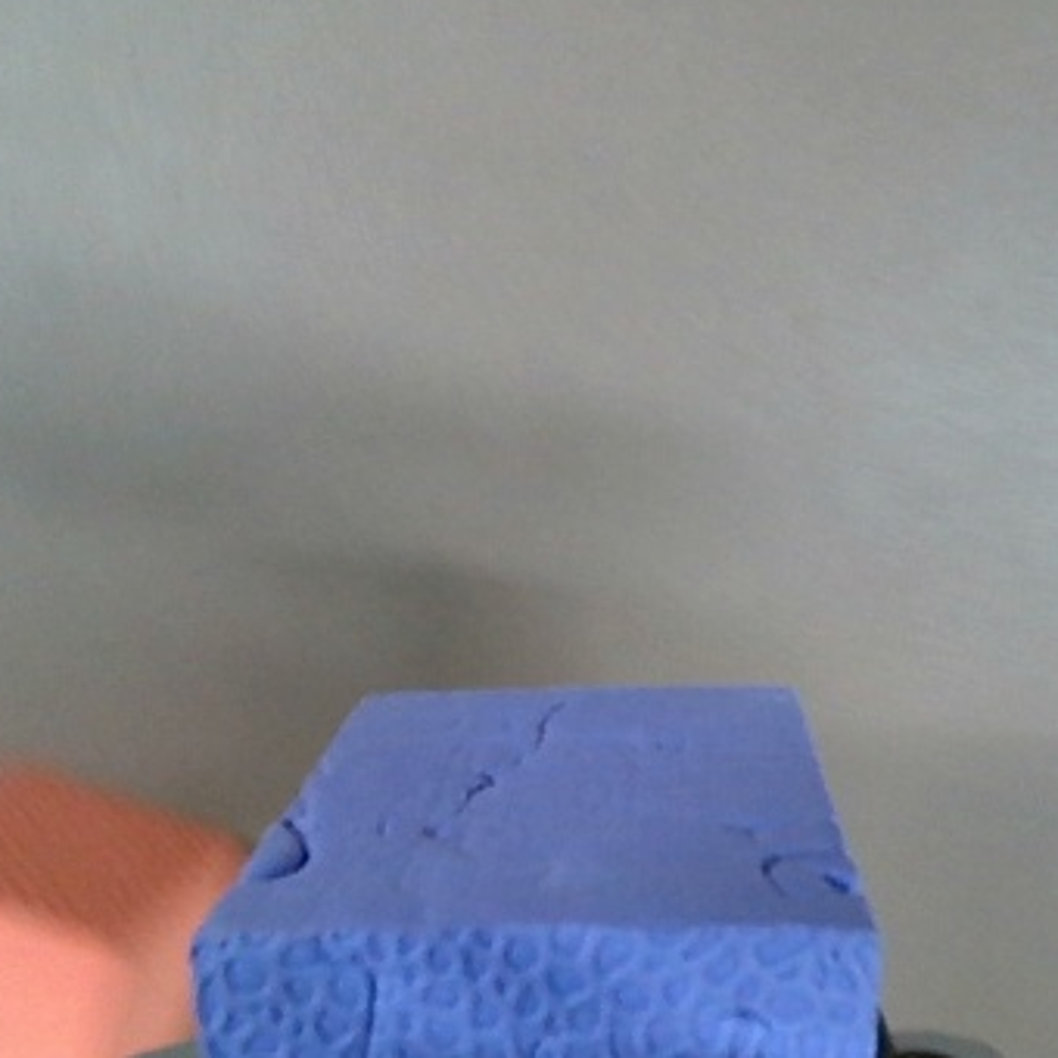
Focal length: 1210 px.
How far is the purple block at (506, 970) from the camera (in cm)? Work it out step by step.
True span: about 6.2 cm
Opposite edges: (197, 970), (879, 970)
Span in the image = 879 - 197 = 682 px
Distance from the camera = focal length * true span / span in the image = 1210 * 6.2 / 682 = 11.0 cm
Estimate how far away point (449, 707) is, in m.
0.164
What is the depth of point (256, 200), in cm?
26.4
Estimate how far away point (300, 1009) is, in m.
0.108
